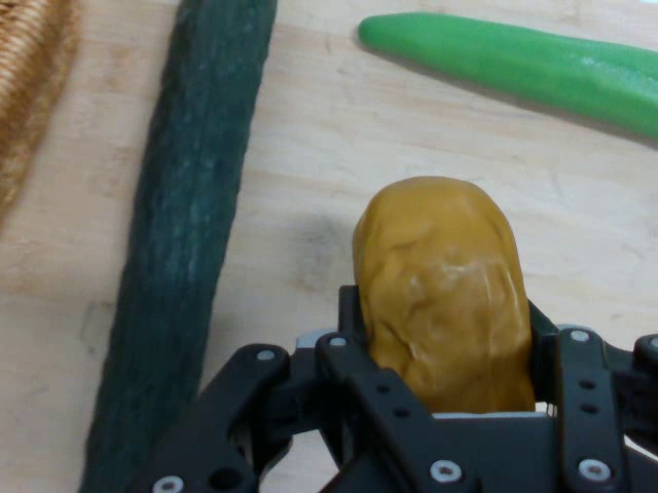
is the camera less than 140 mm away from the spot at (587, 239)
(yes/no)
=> no
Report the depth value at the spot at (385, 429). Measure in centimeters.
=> 10.4
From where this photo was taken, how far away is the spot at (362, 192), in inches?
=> 10.5
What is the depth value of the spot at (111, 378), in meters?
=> 0.222
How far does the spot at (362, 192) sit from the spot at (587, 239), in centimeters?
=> 9.7
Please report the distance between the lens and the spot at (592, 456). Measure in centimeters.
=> 9.6
